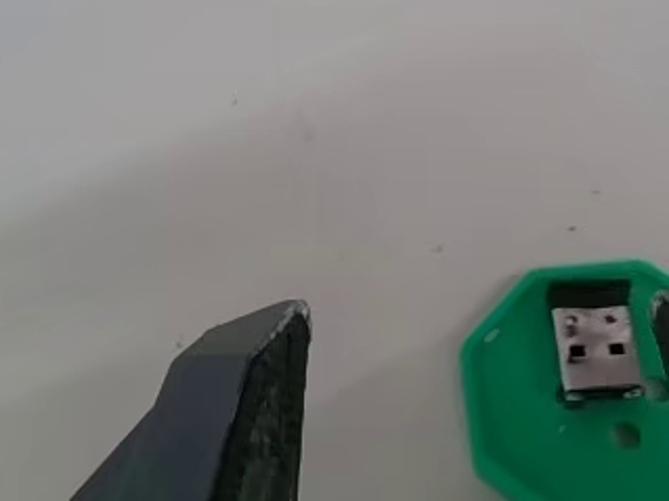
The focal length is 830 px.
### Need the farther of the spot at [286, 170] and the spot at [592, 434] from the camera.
spot at [286, 170]

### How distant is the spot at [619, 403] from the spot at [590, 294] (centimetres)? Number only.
2.0

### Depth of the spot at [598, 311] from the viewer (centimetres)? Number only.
13.3

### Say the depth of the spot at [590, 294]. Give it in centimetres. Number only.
13.5

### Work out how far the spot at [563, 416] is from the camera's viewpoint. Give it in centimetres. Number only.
12.5

